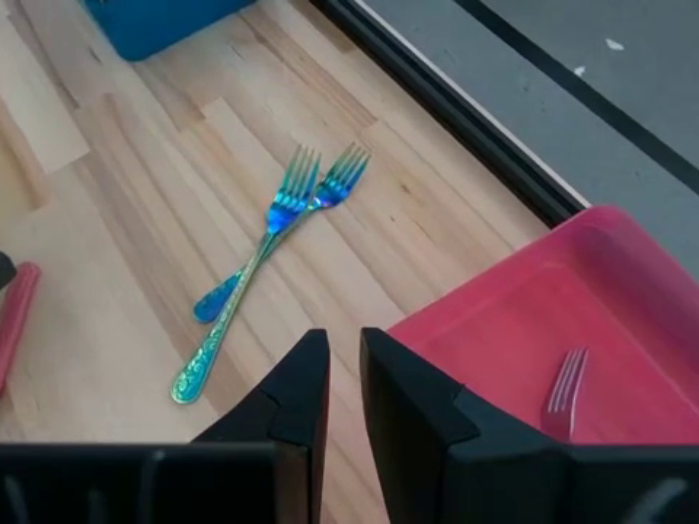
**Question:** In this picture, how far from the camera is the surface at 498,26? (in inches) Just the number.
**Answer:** 65.2

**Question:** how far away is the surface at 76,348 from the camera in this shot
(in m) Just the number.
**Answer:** 0.313

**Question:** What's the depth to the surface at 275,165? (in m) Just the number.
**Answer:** 0.383

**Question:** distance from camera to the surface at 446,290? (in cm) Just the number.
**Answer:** 34.7

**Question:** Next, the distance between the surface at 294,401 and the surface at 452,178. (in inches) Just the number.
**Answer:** 13.4

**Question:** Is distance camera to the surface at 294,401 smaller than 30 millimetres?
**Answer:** no

